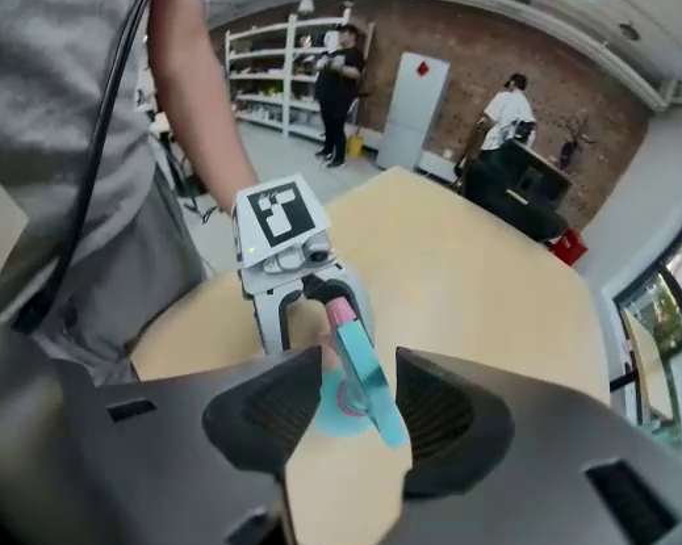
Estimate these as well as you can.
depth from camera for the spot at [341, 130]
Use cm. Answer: 192.6 centimeters.
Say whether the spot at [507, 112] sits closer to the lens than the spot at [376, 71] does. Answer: Yes.
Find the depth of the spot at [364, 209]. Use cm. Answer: 51.1 centimeters.
